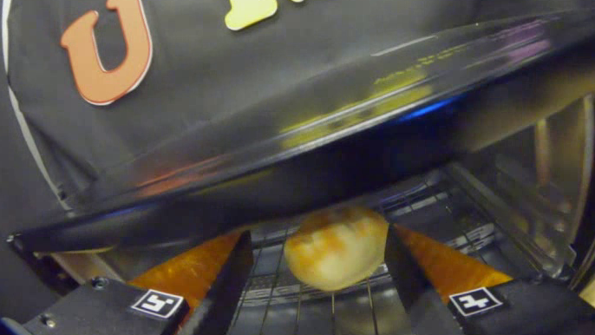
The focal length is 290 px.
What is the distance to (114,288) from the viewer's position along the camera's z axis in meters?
0.080

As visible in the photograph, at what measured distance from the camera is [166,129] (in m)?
0.546

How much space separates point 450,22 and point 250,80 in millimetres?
435

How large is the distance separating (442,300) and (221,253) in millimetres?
100

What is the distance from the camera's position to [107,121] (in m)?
0.548

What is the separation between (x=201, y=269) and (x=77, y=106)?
715 mm

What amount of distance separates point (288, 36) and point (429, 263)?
1.628 feet

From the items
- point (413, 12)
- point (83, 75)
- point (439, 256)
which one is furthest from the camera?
point (83, 75)

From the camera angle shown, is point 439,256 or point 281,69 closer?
point 439,256

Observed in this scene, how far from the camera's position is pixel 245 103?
20.58 inches

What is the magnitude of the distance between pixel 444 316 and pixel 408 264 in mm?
43

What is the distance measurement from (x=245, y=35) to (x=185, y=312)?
1.719 feet

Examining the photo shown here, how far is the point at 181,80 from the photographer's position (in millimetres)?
508

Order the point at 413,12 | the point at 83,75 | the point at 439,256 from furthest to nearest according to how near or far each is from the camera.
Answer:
the point at 83,75
the point at 413,12
the point at 439,256

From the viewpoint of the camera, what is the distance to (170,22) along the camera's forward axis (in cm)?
46.3

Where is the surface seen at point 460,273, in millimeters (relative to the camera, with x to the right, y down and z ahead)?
(64, 52, 92)

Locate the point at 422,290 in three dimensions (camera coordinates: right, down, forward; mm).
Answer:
(45, 55, 88)

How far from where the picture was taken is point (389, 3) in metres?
0.430

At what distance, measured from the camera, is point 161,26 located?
0.465 m

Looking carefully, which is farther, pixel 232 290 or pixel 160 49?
pixel 160 49

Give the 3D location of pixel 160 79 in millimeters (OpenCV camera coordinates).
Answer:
(-295, -198, 508)

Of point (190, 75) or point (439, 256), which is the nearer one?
point (439, 256)

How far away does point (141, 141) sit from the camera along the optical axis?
0.559m
